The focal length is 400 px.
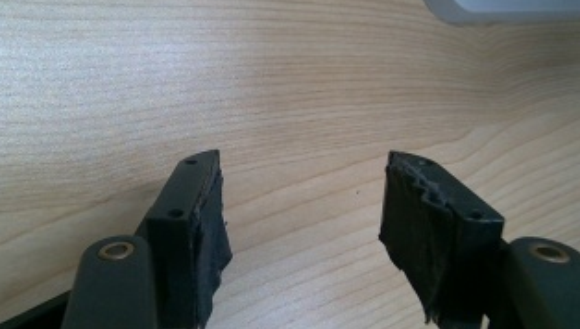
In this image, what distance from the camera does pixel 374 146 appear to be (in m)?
0.16

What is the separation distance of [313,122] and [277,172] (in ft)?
0.08

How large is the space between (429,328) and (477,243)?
0.12m

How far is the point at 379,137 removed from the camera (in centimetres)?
16.4

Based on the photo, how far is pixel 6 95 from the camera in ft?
0.32

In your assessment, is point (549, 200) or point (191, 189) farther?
point (549, 200)

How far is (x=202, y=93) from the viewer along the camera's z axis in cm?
12.5

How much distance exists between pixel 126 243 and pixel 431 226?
59mm

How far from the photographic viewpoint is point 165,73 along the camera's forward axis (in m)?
0.12

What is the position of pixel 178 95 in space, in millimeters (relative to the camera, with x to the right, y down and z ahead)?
(-34, -21, 121)

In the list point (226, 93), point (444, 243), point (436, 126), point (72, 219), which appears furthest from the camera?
point (436, 126)

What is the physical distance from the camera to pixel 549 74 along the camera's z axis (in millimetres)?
234

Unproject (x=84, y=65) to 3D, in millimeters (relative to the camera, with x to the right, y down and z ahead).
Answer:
(-56, -27, 107)

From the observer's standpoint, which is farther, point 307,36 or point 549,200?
point 549,200

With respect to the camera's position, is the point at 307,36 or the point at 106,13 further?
the point at 307,36

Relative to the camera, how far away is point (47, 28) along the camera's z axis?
0.10 meters

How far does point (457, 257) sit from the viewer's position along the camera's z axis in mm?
76

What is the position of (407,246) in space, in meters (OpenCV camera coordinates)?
(0.027, 0.019, 0.094)

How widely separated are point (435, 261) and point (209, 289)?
0.05m

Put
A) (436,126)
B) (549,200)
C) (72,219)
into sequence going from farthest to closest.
(549,200)
(436,126)
(72,219)

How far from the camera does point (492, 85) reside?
0.21 metres

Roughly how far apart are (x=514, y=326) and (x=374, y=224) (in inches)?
3.67

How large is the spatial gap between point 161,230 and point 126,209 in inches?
1.82
